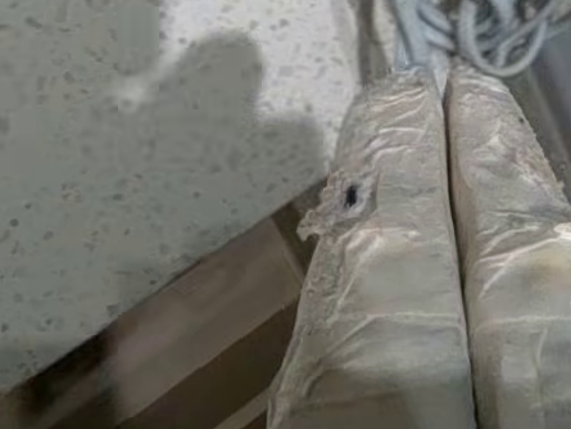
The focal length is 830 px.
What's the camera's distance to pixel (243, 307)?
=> 0.936 meters
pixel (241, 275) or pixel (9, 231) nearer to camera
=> pixel (9, 231)
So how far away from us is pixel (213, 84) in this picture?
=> 0.288 meters
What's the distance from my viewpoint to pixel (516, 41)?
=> 0.302 meters
